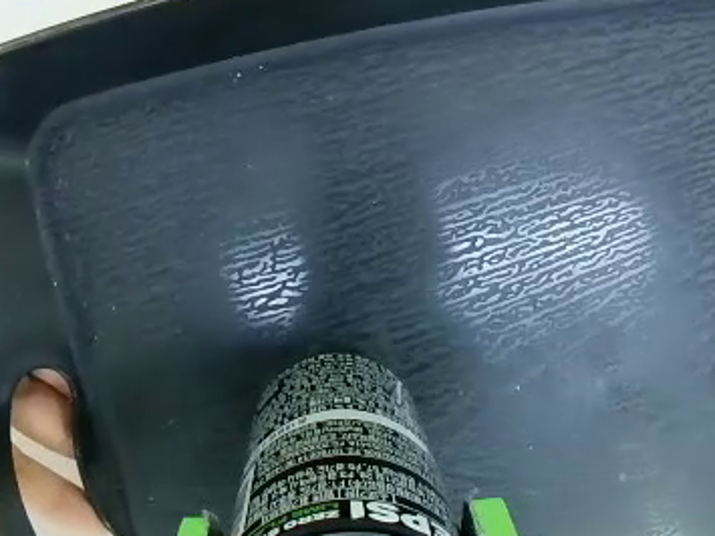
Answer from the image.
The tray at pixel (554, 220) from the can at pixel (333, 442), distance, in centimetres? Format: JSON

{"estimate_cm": 11.5}

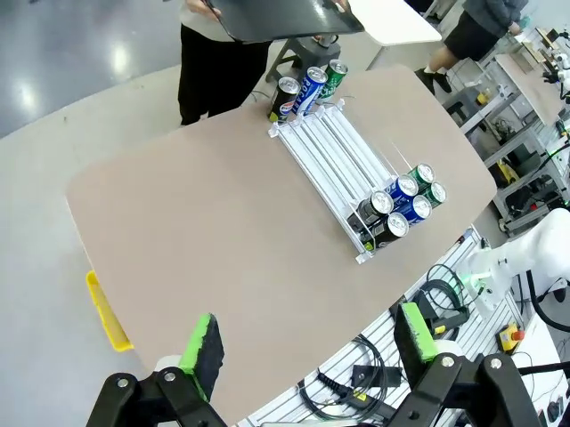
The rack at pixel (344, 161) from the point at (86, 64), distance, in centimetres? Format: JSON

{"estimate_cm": 192.9}

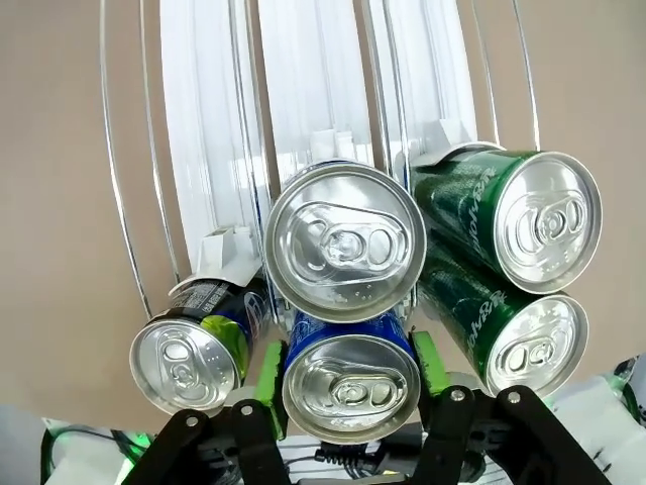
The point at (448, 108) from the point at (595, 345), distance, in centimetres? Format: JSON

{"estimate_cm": 27.5}

